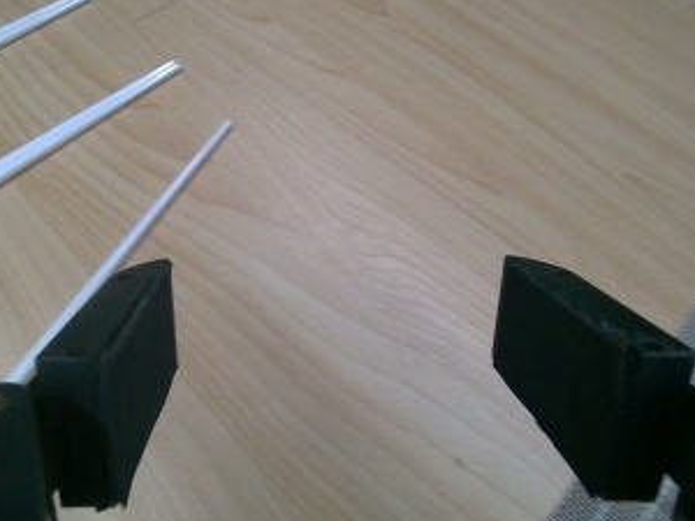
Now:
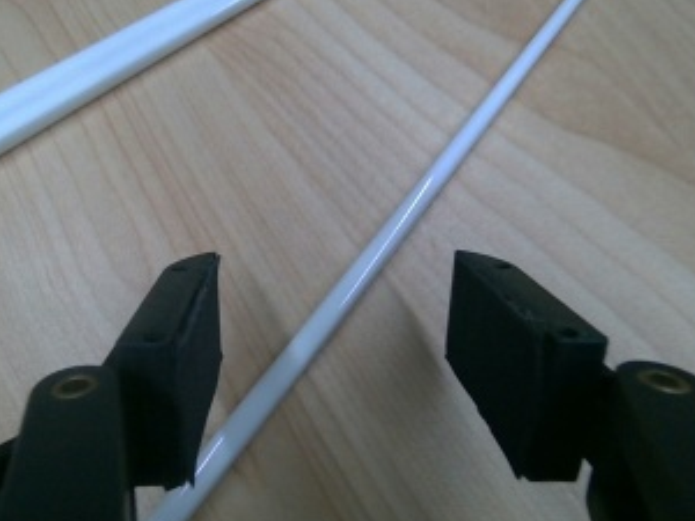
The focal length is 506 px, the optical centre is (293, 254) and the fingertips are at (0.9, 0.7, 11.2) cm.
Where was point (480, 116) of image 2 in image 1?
[161, 201]
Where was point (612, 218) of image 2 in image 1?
[231, 246]
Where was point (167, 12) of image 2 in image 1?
out of view
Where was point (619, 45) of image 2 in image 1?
[243, 157]
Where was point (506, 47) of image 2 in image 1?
[180, 164]
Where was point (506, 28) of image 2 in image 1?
[181, 154]
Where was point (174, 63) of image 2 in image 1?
out of view
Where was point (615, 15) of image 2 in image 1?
[242, 142]
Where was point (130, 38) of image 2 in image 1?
out of view
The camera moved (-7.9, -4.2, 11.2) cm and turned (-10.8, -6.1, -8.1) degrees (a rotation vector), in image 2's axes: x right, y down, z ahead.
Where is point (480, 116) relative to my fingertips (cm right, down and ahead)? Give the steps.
Same point in image 1: (161, 201)
Lens distortion: small
Without the rotation = (161, 201) rotated by (10.8, 6.1, 8.1) degrees = (229, 89)
Shift in x = 229 - 480 = -251 px
Pixels from centre = 229 - 293 = -64 px
Depth = (focal length * move right - pixels from centre * move ahead) / shift = (506 * (-7.9) - (-64) * 11.2) / (-251) = (-3997.4 - (-716.8)) / (-251) = -3280.6 / (-251) = 13.1 cm
Right of the camera = (x - centre x) * depth / focal length = (480 - 293) * 13.1 / 506 = 4.8 cm
Down from the camera = (y - centre y) * depth / focal length = (116 - 254) * 13.1 / 506 = -3.6 cm
Offset = (right, down, depth) - fingertips = (4.8, -3.6, 13.1) - (0.9, 0.7, 11.2) = (3.9, -4.3, 1.9) cm
Between the fingers? no
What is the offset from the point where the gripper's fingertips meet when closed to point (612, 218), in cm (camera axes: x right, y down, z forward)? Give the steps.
Same point in image 1: (231, 246)
Lens distortion: small
Without the rotation = (231, 246) rotated by (10.8, 6.1, 8.1) degrees = (293, 145)
Shift in x = 293 - 612 = -319 px
Pixels from centre = 293 - 293 = 0 px
Depth = (focal length * move right - pixels from centre * move ahead) / shift = (506 * (-7.9) - 0 * 11.2) / (-319) = (-3997.4 - 0) / (-319) = -3997.4 / (-319) = 12.5 cm
Right of the camera = (x - centre x) * depth / focal length = (612 - 293) * 12.5 / 506 = 7.9 cm
Down from the camera = (y - centre y) * depth / focal length = (218 - 254) * 12.5 / 506 = -0.9 cm
Offset = (right, down, depth) - fingertips = (7.9, -0.9, 12.5) - (0.9, 0.7, 11.2) = (7.0, -1.6, 1.3) cm
Between the fingers? no
